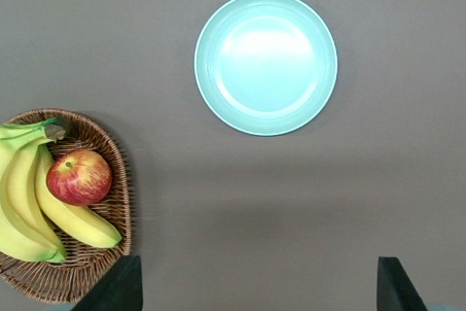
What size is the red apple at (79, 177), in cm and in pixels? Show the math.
Actual size ~ 7.7 cm
Edges: (59, 157), (101, 199)
Size in the image = sqrt((101 - 59)**2 + (199 - 157)**2) = 59 px
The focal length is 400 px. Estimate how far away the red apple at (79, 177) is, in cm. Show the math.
Depth = focal length * actual size / size in the image = 400 * 7.7 / 59 = 52.2 cm
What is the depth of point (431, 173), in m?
0.593
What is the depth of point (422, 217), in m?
0.598
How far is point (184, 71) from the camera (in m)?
0.578
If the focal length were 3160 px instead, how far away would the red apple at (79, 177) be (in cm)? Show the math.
Depth = focal length * actual size / size in the image = 3160 * 7.7 / 59 = 412.4 cm
